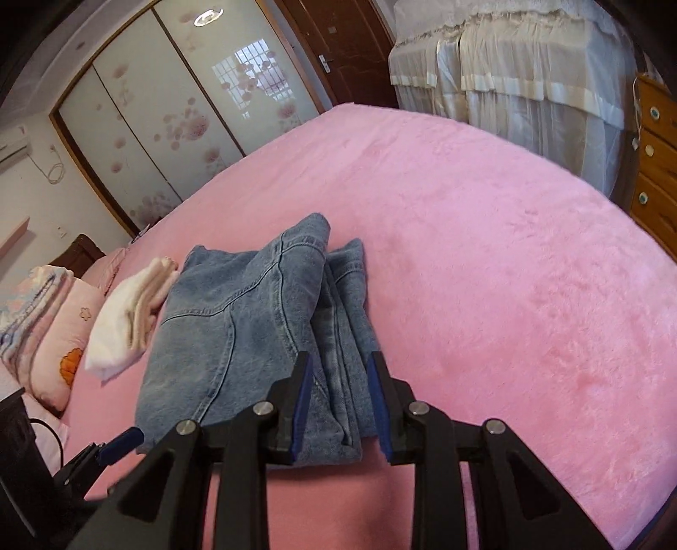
Prompt: Say the depth of the surface at (x=522, y=350). Report lengths in mm. No need to be exact. Number only.
Response: 151

Prompt: Where in the image do you see the folded white garment, and how far from the camera (in mm)?
Response: (x=127, y=321), 378 mm

Prompt: Give the pixel coordinates of the pink bed.
Response: (x=486, y=254)

